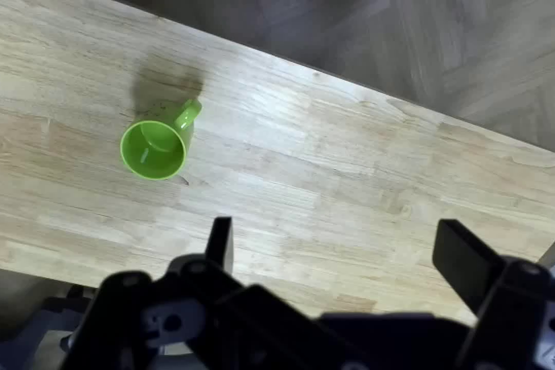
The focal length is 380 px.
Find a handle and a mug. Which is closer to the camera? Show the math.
Handle: pixel (191, 108), depth ~ 49.9 cm
Mug: pixel (156, 137), depth ~ 58.0 cm
Compare the depths: 49.9 < 58.0
Closer to the camera: handle
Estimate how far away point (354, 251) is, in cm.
71.4
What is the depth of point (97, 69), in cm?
53.5
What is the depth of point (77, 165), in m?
0.605
